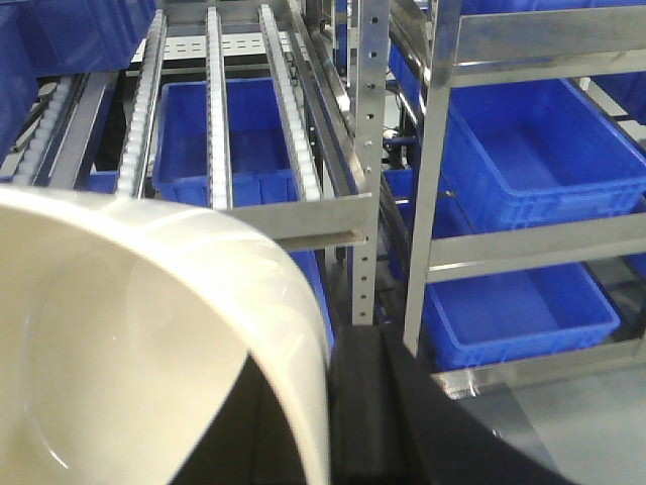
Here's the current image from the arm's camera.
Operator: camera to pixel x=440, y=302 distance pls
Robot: Around 131.4 cm.
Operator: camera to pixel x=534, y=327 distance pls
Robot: Around 132.9 cm.
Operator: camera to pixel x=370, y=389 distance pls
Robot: Around 8.9 cm.
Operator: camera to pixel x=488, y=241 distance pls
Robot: Around 101.3 cm.
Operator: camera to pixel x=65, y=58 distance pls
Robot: Around 85.5 cm.
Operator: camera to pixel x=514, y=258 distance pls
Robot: Around 103.0 cm.
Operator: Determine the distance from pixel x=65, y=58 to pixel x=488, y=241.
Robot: Around 85.1 cm.
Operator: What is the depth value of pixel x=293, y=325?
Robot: Around 8.9 cm.
